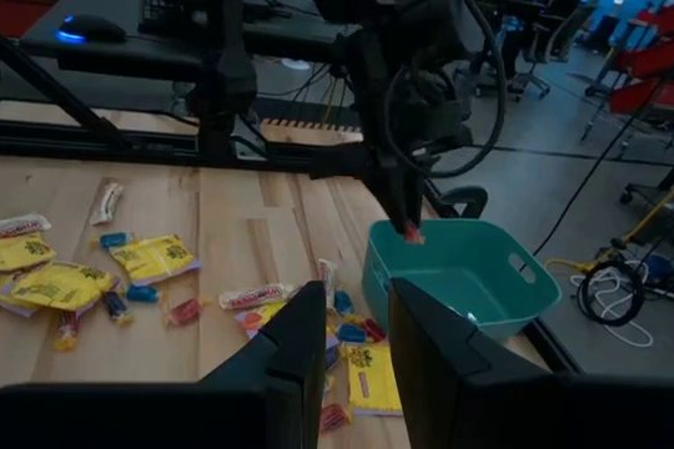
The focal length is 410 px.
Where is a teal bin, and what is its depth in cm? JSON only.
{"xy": [467, 262], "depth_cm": 55.8}
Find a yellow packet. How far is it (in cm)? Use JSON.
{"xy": [3, 255], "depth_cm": 41.1}
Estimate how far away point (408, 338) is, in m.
0.082
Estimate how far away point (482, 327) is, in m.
0.427
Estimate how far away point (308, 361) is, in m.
0.069
